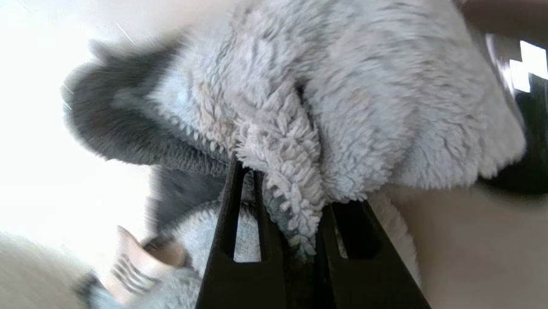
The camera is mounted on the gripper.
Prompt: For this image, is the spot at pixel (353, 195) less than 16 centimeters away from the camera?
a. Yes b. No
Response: a

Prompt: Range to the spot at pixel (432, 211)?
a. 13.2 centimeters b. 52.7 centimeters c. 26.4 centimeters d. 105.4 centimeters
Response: a

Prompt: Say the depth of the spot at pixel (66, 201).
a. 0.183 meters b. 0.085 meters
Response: a

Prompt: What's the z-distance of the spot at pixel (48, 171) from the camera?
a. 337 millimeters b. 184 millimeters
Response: b

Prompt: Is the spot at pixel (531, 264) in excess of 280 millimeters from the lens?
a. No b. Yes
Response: a

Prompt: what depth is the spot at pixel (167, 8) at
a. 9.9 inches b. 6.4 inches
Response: b

